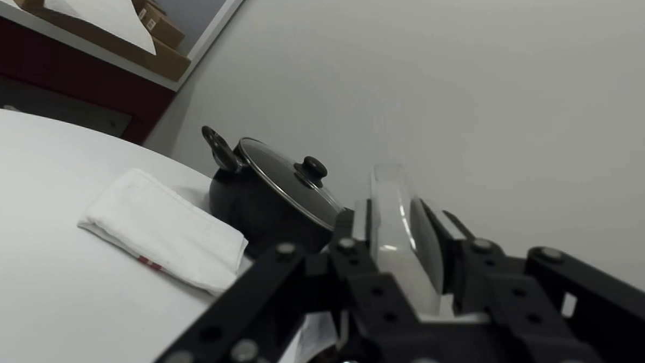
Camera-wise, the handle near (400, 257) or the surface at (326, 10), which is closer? handle near (400, 257)
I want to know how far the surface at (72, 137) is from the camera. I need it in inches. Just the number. 19.8
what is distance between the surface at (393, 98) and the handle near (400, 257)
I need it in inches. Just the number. 33.4
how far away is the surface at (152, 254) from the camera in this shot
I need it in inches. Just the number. 16.0
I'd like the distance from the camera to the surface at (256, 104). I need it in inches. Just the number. 45.1
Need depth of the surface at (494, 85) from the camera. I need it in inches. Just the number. 33.5
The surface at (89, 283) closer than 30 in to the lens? Yes.
